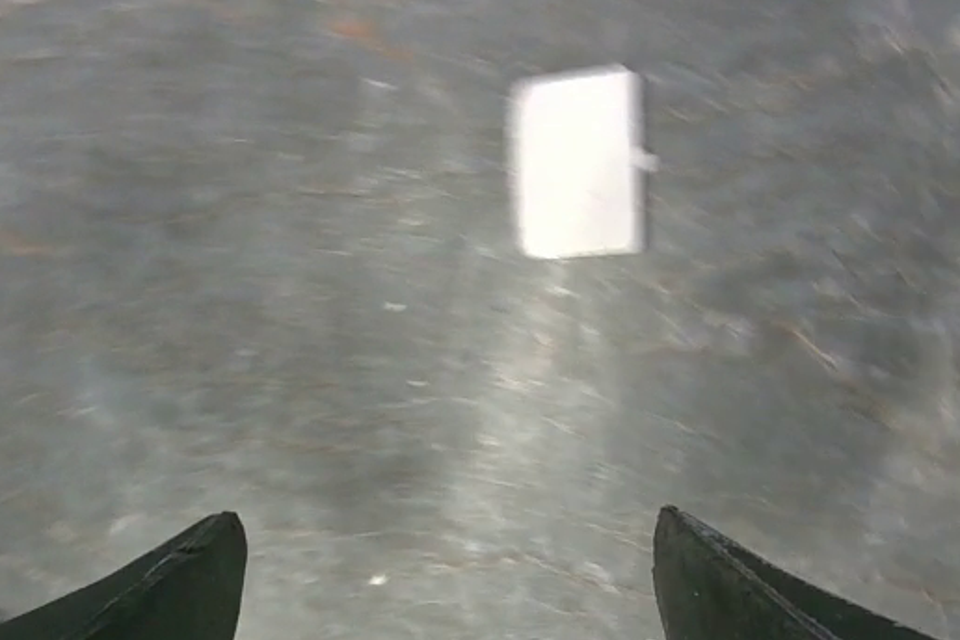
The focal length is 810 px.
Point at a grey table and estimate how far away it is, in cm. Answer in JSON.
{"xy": [134, 268], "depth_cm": 31.2}
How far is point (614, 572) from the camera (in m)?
0.25
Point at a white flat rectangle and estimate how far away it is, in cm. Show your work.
Location: (577, 160)
Opposite edges: (574, 71), (587, 255)
Size in the image = sqrt((587 - 574)**2 + (255 - 71)**2) = 184 px
Real size ~ 5.1 cm
Depth = focal length * real size / size in the image = 810 * 5.1 / 184 = 22.5 cm
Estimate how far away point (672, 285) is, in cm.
22.6
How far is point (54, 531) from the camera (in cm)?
36.1
